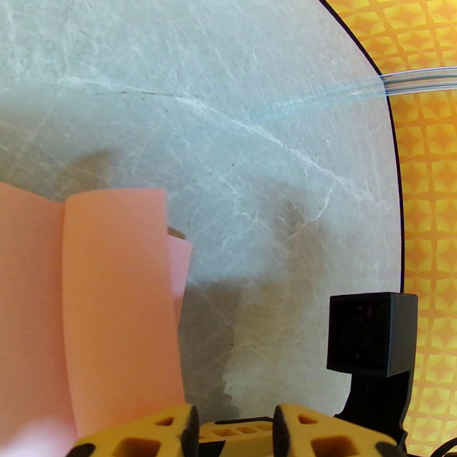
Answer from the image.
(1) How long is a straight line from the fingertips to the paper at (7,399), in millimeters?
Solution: 71mm, roughly.
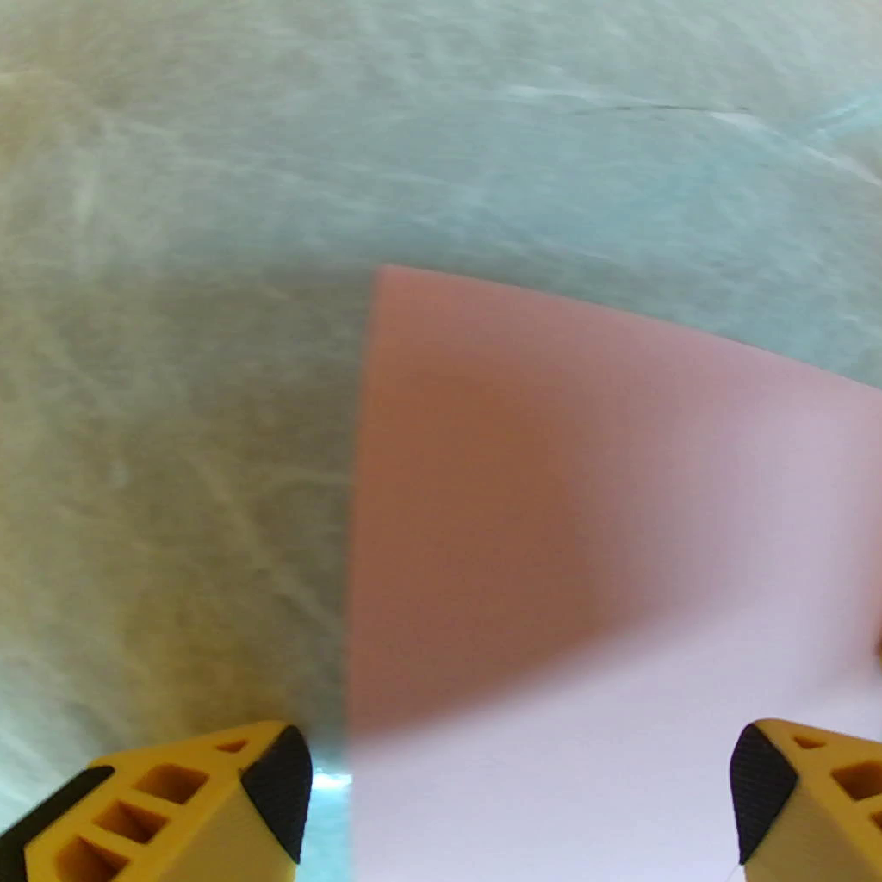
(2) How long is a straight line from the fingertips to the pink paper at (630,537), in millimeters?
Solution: 49mm, roughly.
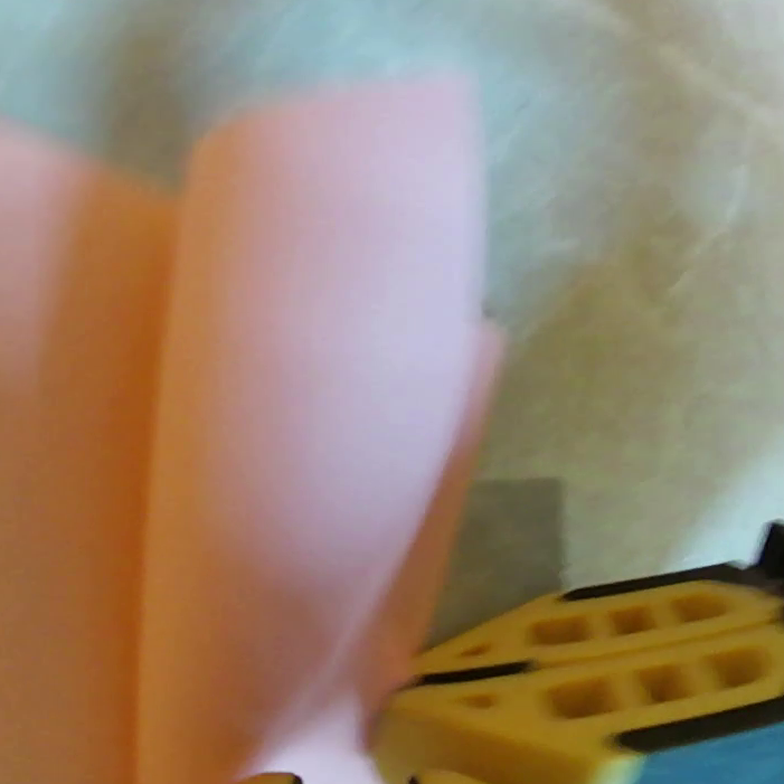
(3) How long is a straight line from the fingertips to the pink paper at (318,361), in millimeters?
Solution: 53mm, roughly.
